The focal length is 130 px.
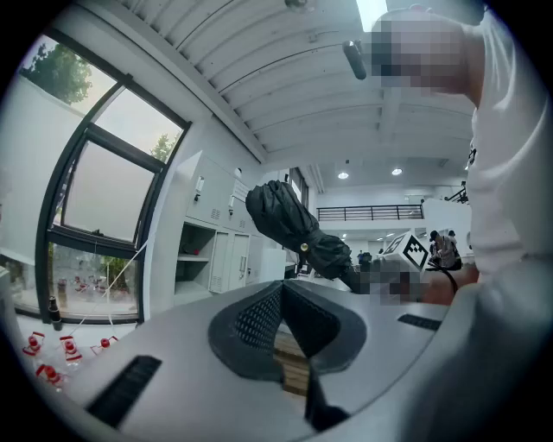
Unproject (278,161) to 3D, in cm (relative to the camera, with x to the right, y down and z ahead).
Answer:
(1.1, -95.6, 206.5)

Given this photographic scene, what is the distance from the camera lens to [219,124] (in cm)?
133.9

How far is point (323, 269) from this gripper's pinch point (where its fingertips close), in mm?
112

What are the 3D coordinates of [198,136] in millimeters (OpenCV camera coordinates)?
(-837, -868, 1111)

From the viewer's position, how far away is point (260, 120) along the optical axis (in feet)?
5.131

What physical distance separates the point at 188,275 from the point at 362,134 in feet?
8.628

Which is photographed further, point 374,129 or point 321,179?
point 321,179

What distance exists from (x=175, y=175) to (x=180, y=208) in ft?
1.482

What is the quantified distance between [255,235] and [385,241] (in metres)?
7.375

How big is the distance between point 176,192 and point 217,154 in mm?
857

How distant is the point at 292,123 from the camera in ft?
5.127

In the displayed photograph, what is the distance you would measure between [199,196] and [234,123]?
4.219ft

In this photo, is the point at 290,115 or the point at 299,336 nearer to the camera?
the point at 299,336

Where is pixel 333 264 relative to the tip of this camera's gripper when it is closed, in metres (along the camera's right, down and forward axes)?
(0.082, 0.020, 0.084)

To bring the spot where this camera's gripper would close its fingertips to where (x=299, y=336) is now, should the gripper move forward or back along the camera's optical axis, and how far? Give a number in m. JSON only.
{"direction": "back", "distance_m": 0.035}

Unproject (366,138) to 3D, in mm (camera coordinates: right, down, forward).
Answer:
(1252, -1141, 1458)

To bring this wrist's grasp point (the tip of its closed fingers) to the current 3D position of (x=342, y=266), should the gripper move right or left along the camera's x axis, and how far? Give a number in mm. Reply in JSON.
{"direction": "right", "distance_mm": 99}

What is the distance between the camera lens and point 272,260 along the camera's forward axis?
159.5cm

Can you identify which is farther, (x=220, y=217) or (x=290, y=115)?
(x=290, y=115)

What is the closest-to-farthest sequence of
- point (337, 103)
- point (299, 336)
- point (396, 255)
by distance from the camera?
point (299, 336) < point (396, 255) < point (337, 103)

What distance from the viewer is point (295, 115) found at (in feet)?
4.667

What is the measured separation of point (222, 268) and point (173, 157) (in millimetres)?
1273

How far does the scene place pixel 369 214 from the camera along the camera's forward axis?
575.3cm

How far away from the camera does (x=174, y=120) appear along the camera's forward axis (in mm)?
1048

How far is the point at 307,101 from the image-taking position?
119.8 centimetres

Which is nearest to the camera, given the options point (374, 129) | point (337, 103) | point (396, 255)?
point (396, 255)

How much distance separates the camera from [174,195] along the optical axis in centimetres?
76.9
